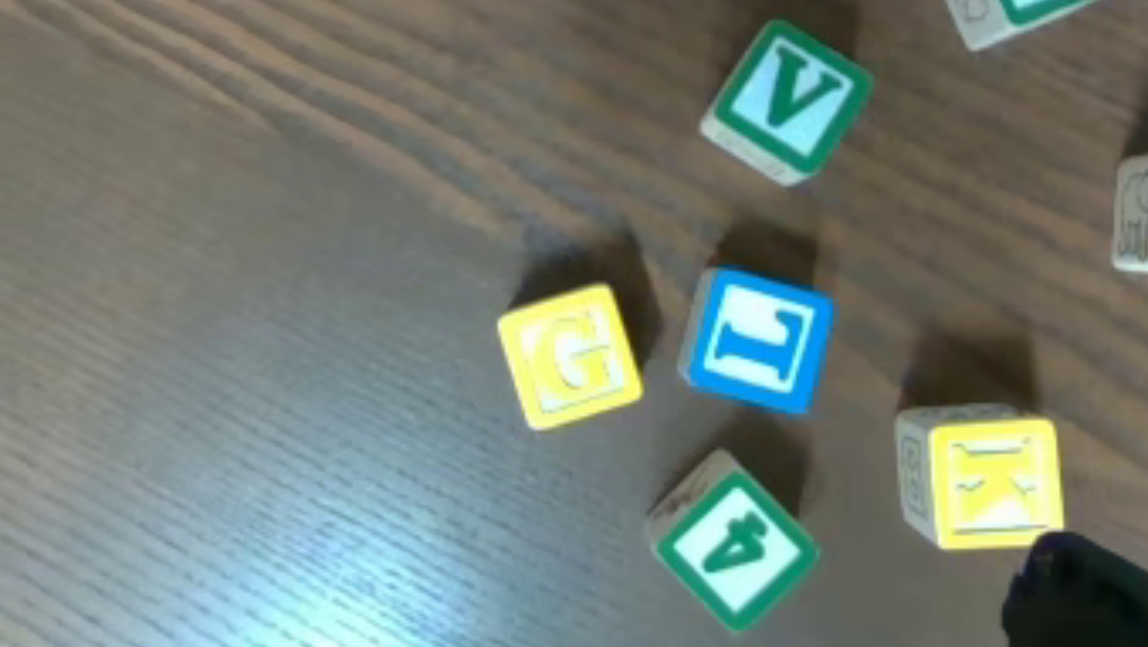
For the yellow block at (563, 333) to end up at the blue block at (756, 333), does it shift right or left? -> Right
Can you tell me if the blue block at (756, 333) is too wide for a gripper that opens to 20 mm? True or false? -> True
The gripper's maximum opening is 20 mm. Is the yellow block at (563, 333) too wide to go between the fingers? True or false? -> True
